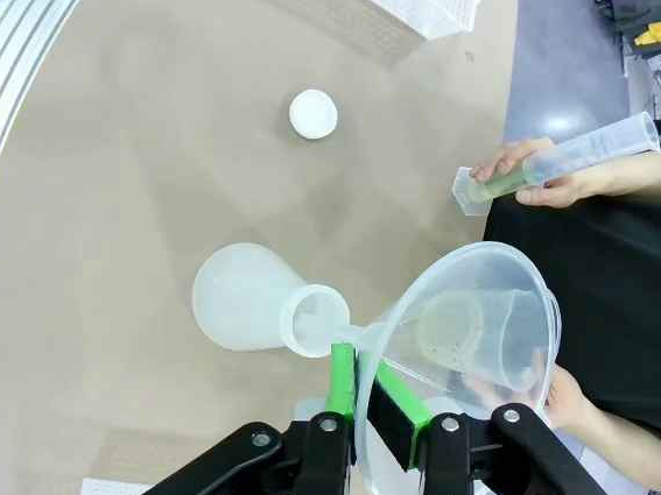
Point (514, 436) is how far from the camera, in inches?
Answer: Estimated at 3.6 in.
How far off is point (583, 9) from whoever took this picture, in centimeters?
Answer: It's 266.0 cm away.
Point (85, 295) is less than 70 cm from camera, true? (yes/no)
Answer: yes
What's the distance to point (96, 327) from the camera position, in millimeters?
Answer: It's about 339 mm away.
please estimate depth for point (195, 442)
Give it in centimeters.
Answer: 38.1 cm from the camera.
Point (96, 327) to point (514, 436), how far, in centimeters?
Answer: ~36.0 cm
